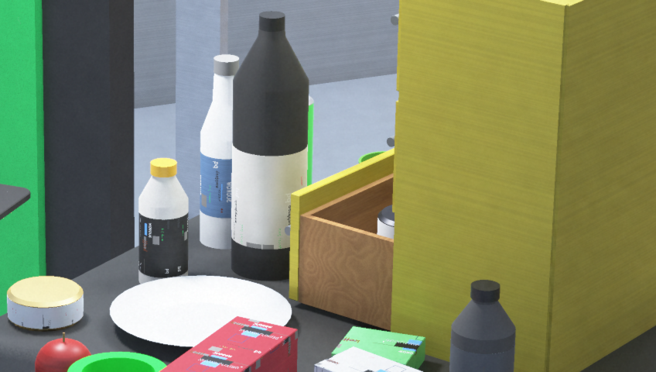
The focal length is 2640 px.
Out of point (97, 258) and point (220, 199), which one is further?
point (97, 258)

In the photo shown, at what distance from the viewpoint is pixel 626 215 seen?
113.12 inches

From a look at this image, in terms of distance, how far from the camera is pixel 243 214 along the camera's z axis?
3.070 m

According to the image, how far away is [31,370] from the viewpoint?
283.7 cm

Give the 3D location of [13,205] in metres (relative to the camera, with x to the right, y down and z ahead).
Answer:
(-0.336, 0.021, 2.817)

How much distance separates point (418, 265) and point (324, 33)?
12.973ft

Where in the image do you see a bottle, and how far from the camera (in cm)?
(267, 151), 303.2 cm

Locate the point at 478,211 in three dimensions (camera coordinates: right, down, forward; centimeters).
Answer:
(16.0, 2.8, 280.3)

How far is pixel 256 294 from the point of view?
301.0 centimetres

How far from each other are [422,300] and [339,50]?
398.0 centimetres

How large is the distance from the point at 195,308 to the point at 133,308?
7.2 centimetres

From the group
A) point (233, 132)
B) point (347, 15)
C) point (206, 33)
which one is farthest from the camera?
point (347, 15)

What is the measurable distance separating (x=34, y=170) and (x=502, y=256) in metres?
1.588

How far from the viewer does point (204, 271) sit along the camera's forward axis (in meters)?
3.110

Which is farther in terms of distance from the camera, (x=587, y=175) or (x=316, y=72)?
(x=316, y=72)

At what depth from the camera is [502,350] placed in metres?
2.683

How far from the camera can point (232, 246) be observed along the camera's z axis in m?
3.106

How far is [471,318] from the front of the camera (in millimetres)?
2682
